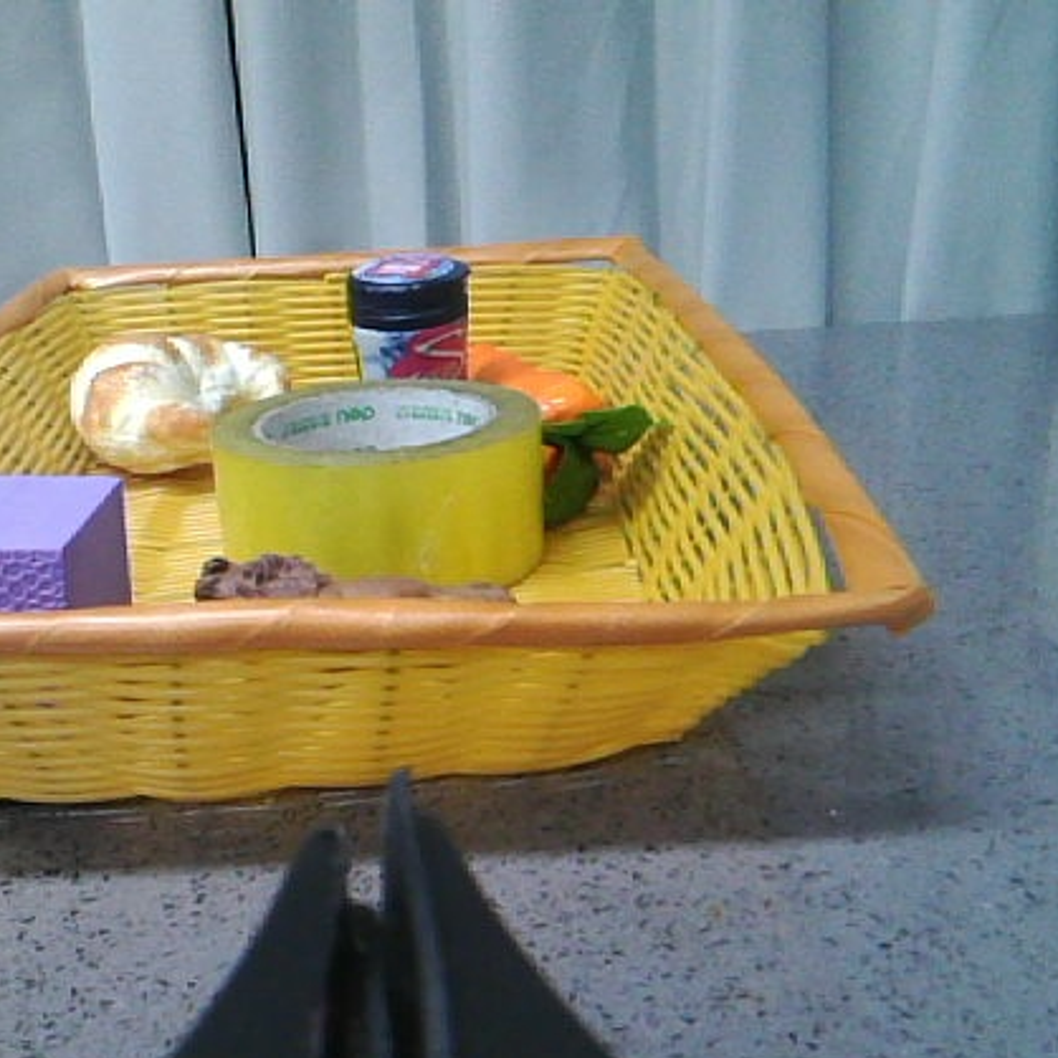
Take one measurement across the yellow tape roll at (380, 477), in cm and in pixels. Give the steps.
Actual size ≈ 10.4 cm
Opposite edges: (216, 483), (542, 483)
Size in the image = 542 - 216 = 326 px
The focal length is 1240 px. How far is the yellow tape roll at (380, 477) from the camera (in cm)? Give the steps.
Distance from the camera = focal length · actual size / size in the image = 1240 · 10.4 / 326 = 39.6 cm
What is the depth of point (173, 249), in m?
0.743
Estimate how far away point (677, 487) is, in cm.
40.0
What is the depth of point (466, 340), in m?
0.497
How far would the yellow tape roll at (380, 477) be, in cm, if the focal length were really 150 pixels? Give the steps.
Distance from the camera = focal length · actual size / size in the image = 150 · 10.4 / 326 = 4.8 cm
